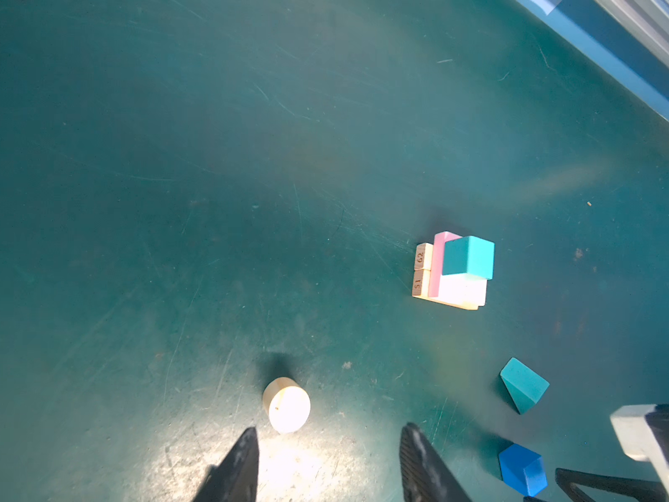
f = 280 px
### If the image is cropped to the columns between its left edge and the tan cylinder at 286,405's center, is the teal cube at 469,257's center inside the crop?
No.

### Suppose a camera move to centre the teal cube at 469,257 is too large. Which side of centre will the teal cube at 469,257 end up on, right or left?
Left.

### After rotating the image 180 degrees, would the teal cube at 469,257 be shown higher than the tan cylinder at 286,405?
No.

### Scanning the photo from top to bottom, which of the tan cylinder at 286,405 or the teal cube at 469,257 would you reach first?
The teal cube.

